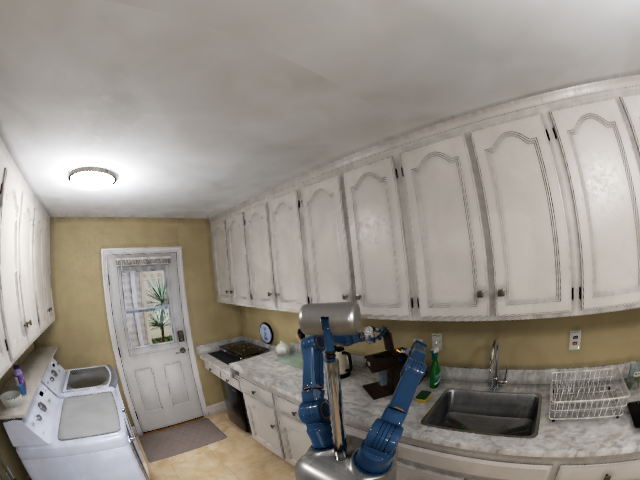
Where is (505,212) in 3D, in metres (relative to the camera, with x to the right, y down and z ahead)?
(0.851, -0.126, 1.059)

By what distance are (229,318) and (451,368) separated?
2.62 meters

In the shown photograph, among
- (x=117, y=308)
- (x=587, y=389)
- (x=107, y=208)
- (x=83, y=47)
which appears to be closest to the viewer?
(x=83, y=47)

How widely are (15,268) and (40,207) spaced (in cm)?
96.3

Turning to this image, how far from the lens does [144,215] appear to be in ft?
8.25

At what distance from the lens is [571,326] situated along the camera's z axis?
1.00m

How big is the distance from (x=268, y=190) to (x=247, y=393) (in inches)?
71.66

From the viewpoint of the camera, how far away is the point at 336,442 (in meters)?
0.85

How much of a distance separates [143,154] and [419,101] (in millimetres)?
1393

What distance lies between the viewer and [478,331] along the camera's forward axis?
141.0cm

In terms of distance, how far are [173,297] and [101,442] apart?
2.02m

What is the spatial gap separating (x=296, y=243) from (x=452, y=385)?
1476 mm

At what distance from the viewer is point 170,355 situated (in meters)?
2.59

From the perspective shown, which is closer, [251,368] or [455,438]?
[455,438]

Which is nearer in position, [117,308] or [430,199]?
[430,199]

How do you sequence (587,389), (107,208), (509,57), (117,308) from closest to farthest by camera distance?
(509,57) < (587,389) < (107,208) < (117,308)

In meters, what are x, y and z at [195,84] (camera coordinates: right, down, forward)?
(-0.432, -0.539, 0.780)

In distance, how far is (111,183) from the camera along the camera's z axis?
53.83 inches

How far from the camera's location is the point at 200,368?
2810mm

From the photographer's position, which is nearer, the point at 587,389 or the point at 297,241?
the point at 587,389

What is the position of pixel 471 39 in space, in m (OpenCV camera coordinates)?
(0.487, -0.645, 0.623)

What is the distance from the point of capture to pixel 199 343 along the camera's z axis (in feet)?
9.41

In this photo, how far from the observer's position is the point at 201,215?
116.07 inches
